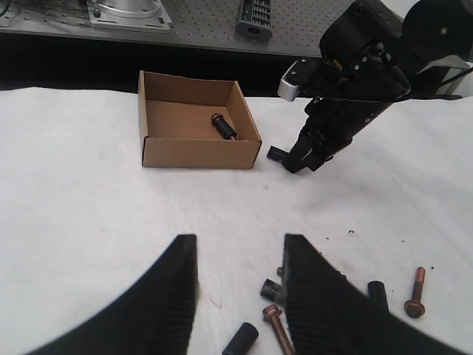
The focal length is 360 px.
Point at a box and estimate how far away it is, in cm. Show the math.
Pixel: (178, 133)
Edges: (139, 118), (253, 121)
Apparent size = sqrt((253 - 139)**2 + (121 - 118)**2) = 114 px
Real size ~ 15.4 cm
Depth = focal length * real size / apparent size = 360 * 15.4 / 114 = 48.6 cm
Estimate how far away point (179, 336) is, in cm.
9.1
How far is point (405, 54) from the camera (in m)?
0.388
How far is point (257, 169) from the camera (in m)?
0.511
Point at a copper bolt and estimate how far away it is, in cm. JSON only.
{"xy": [271, 313], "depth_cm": 34.6}
